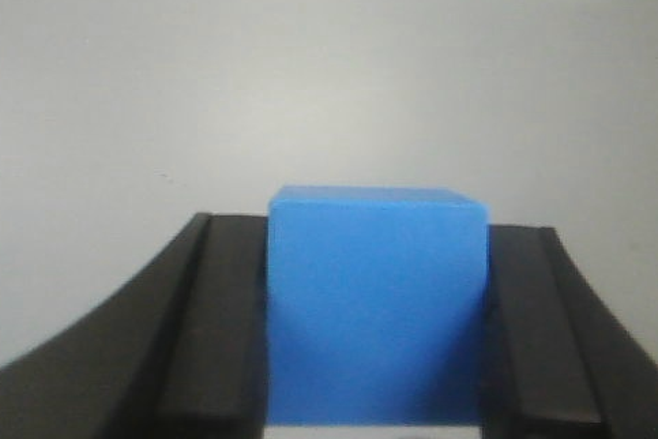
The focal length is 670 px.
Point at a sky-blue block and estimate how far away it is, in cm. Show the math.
Location: (379, 267)
Edge pixels: (269, 305), (481, 308)
Span in pixels = sqrt((481 - 269)^2 + (308 - 305)^2) = 212 px
Physical span ≈ 3.4 cm
Distance from the camera = focal length * physical span / span in pixels = 670 * 3.4 / 212 = 10.7 cm
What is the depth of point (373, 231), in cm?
10.9
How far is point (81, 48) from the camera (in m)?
1.33
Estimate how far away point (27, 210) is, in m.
1.12
